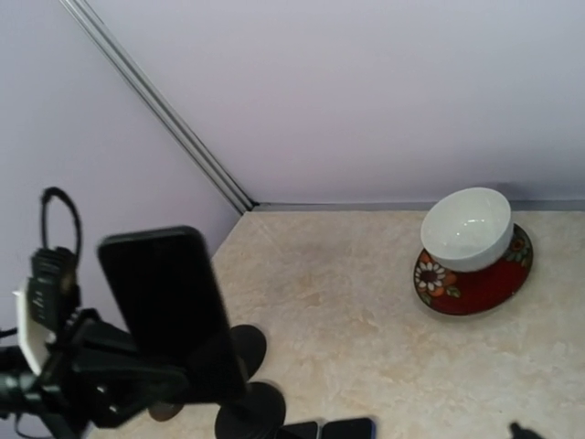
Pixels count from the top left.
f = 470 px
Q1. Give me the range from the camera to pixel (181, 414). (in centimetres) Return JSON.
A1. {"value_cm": 70.0}

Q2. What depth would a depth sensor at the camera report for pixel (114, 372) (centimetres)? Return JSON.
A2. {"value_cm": 30.1}

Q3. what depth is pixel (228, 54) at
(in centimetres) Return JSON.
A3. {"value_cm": 73.2}

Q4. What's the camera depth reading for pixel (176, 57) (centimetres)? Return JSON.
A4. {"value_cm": 80.4}

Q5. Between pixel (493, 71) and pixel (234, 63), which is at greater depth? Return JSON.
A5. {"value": "pixel (234, 63)"}

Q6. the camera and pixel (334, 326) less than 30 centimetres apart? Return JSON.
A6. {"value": false}

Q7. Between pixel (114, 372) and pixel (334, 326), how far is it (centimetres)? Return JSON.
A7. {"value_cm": 40.9}

